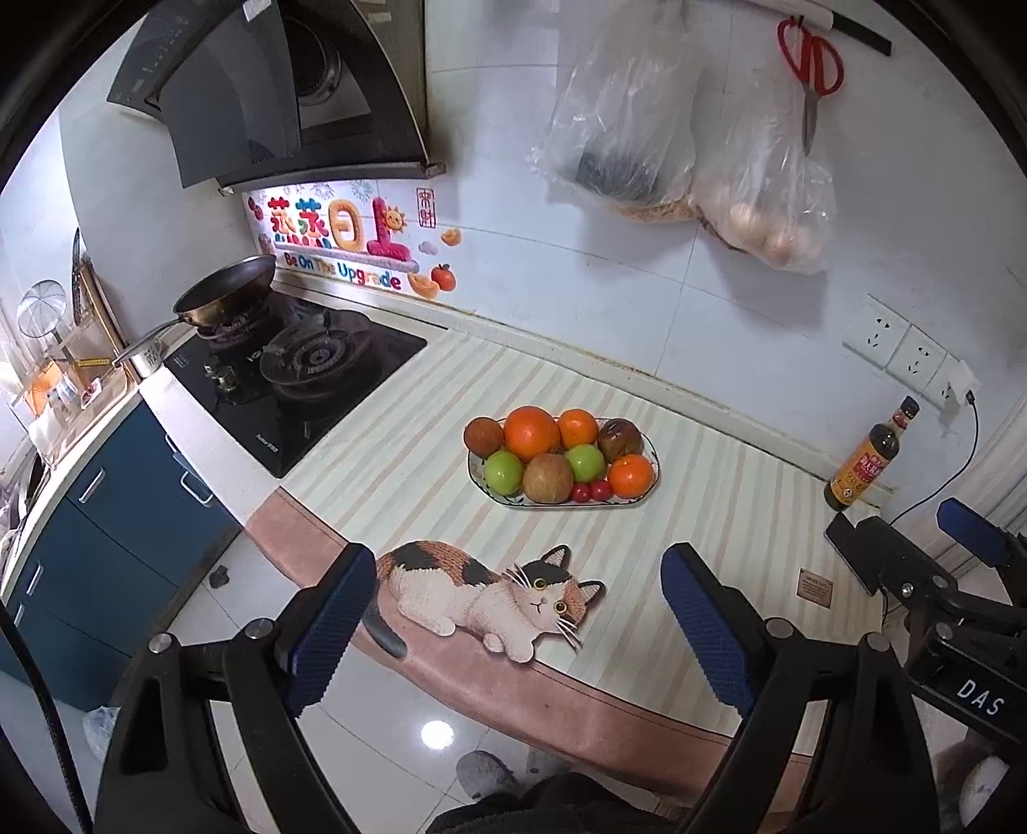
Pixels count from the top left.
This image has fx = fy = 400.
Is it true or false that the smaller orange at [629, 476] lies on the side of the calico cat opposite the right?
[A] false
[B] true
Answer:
[A] false
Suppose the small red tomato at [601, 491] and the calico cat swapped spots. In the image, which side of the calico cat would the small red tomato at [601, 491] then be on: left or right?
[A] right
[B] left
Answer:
[B] left
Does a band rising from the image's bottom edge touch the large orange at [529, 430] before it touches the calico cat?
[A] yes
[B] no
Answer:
[B] no
